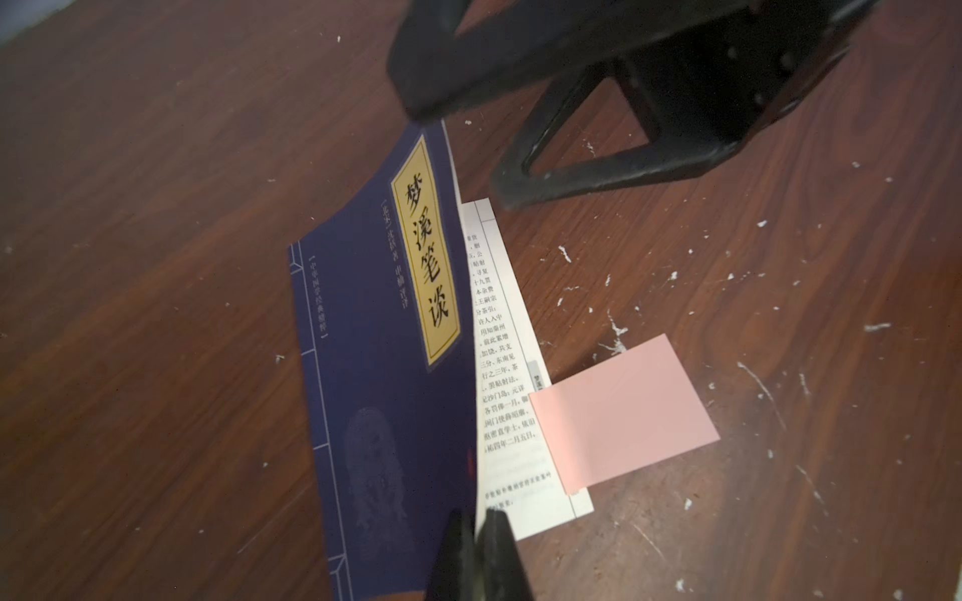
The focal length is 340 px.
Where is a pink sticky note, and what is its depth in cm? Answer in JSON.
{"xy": [623, 416], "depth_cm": 18.5}
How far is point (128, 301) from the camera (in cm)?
19.7
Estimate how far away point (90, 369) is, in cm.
18.5
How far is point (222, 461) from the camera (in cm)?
17.3
